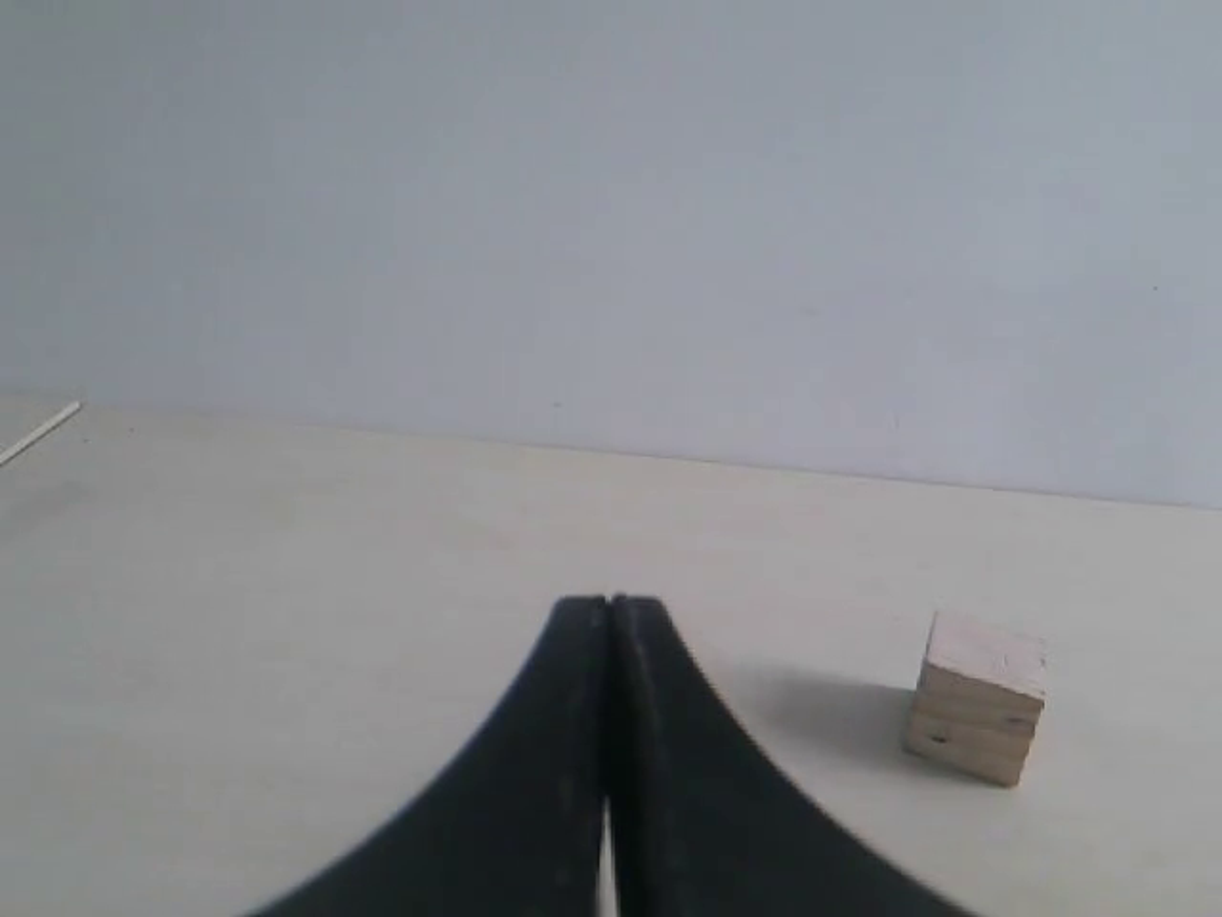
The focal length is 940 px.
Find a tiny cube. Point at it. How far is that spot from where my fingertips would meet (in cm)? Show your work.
Where the fingertips would meet: pixel (620, 666), depth ≈ 12.0 cm
Tiny cube: pixel (978, 702), depth ≈ 41.7 cm
Ahead = object depth − fingertip depth = 41.7 − 12.0 = 29.7 cm
Right of the fingertips ≈ 16.2 cm
Down from the fingertips ≈ 9.4 cm
Straight-line distance = √(ahead² + right² + down²) = √(29.7² + 16.2² + 9.4²) = 35.1 cm
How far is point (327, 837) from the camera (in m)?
0.36
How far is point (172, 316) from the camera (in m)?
0.66
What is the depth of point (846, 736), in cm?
44.3
